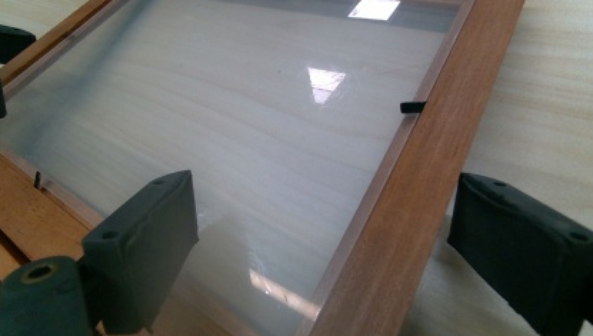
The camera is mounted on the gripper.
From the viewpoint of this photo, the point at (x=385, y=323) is 6.9 cm away.
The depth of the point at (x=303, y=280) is 12.4 cm.
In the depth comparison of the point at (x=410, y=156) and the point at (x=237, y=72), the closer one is the point at (x=410, y=156).
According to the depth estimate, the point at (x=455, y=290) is 10.7 cm from the camera.
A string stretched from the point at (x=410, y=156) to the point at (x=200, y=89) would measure 13.9 cm.
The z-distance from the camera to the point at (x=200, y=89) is 18.4 cm.
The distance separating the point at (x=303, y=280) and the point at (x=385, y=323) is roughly 5.9 cm.
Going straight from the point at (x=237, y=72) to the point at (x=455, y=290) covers 15.1 cm.
